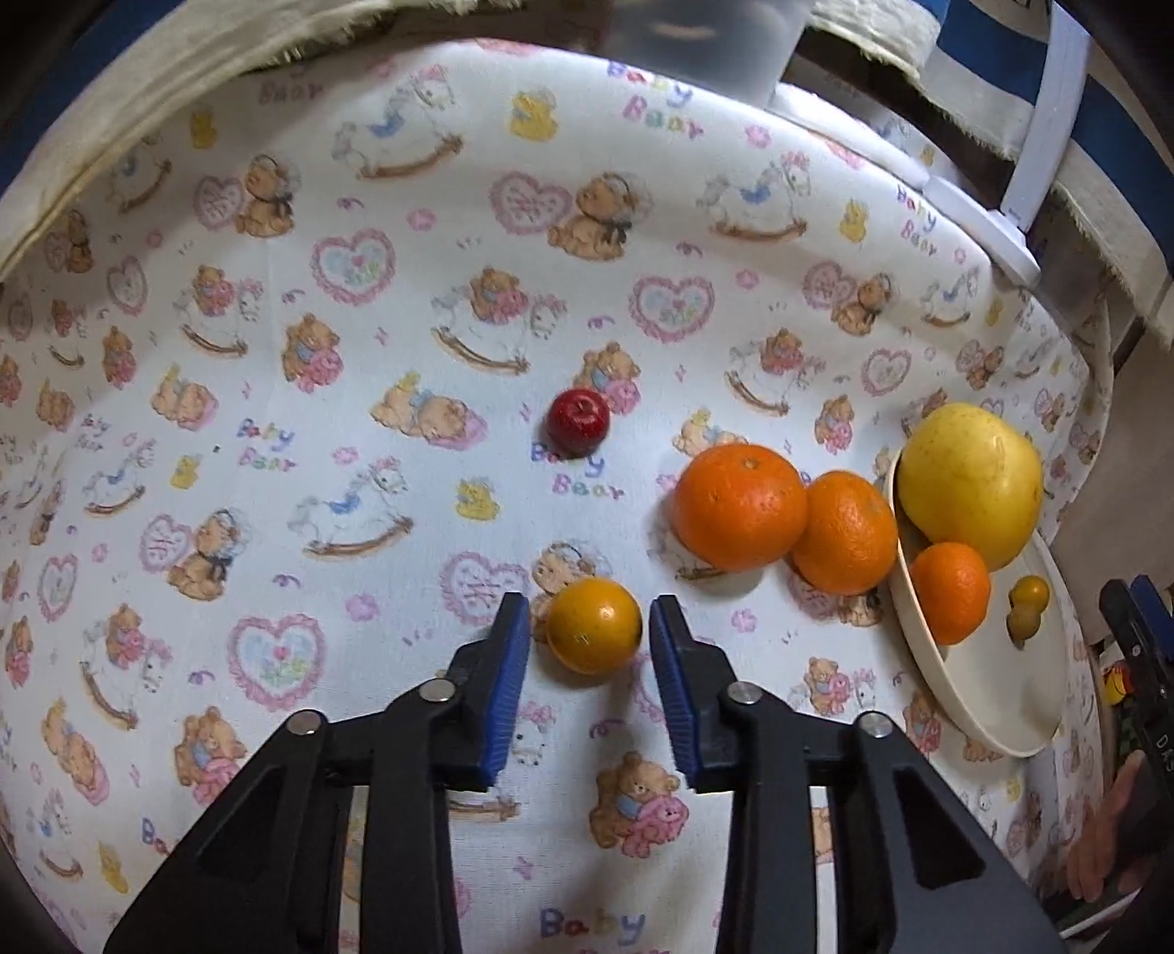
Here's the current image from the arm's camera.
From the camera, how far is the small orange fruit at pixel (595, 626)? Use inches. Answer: Approximately 5 inches.
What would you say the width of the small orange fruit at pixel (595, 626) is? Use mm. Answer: Approximately 29 millimeters.
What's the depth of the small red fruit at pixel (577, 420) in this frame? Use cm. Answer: Approximately 17 centimeters.
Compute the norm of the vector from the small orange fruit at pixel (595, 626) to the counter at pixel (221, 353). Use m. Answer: Approximately 0.20 meters.
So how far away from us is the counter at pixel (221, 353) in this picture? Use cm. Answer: Approximately 15 centimeters.
